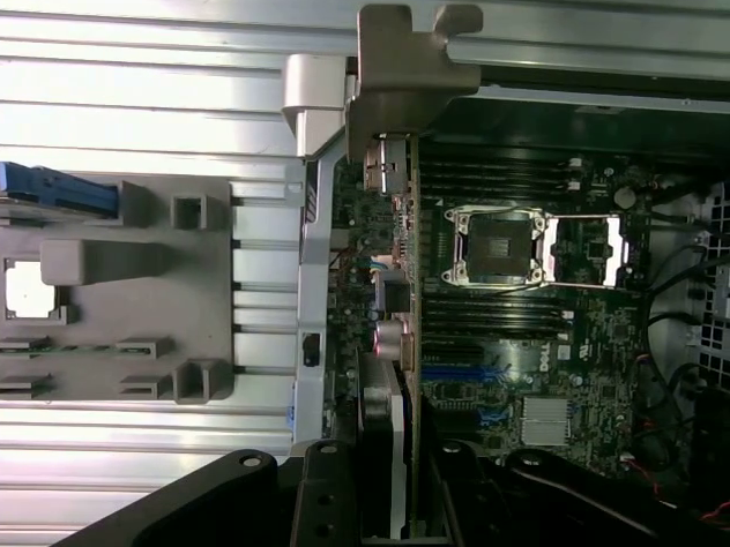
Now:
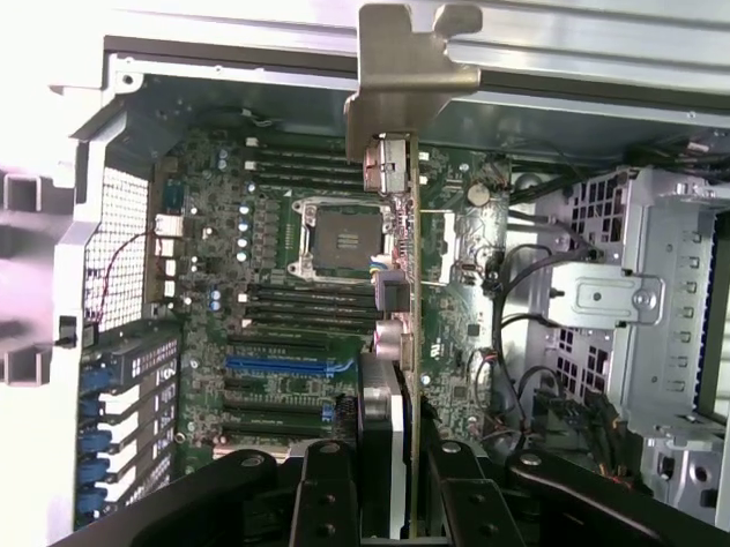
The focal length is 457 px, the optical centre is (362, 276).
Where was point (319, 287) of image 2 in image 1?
[472, 294]
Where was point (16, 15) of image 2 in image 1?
[163, 37]
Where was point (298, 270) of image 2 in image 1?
[452, 278]
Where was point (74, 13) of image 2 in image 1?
[219, 32]
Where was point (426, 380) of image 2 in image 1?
[579, 381]
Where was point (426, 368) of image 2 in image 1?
[575, 369]
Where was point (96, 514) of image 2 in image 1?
hidden
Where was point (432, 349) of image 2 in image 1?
[581, 350]
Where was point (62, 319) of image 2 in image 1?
[306, 336]
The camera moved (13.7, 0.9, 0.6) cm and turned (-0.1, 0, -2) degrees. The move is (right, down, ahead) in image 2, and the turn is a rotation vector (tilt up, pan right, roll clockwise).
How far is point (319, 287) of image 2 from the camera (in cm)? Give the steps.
Match in image 1: (472, 294)
Lens distortion: small
Without the rotation = (472, 294) rotated by (0.1, 0, 2) degrees = (471, 297)
Shift in x = 471 − 319 = 152 px
Pixels from centre = 471 − 362 = 109 px
Depth = (focal length × move right − pixels from centre × move ahead) ÷ shift = (457 × 13.7 − 109 × 0.6) ÷ 152 = (6260.9 − 65.4) ÷ 152 = 6195.5 ÷ 152 = 40.8 cm
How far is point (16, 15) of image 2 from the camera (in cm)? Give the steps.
Match in image 1: (163, 37)
Lens distortion: small
Without the rotation = (163, 37) rotated by (0.1, 0, 2) degrees = (171, 29)
Shift in x = 171 − 16 = 155 px
Pixels from centre = 171 − 362 = -191 px
Depth = (focal length × move right − pixels from centre × move ahead) ÷ shift = (457 × 13.7 − (-191) × 0.6) ÷ 155 = (6260.9 − (-114.6)) ÷ 155 = 6375.5 ÷ 155 = 41.1 cm
